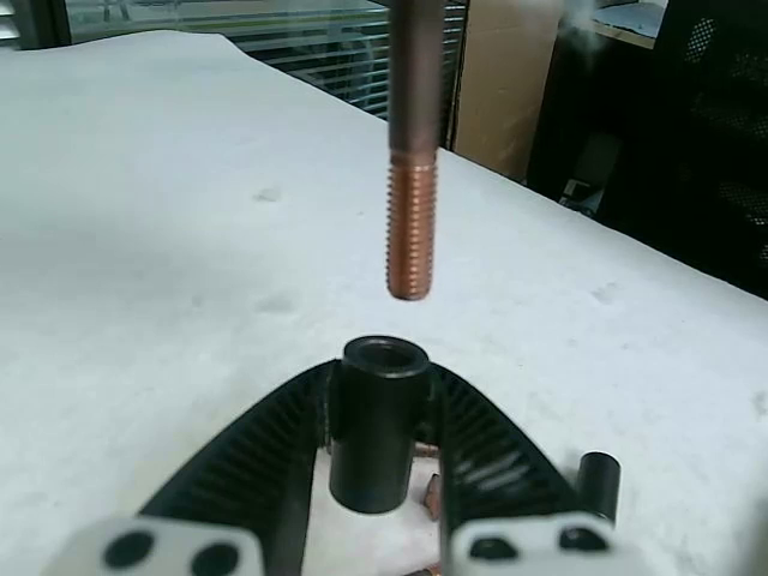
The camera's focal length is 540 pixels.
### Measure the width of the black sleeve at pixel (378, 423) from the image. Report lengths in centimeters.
2.0 centimeters.

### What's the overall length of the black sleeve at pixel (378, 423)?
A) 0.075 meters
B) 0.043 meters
B)

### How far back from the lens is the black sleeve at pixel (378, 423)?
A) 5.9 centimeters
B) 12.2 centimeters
B)

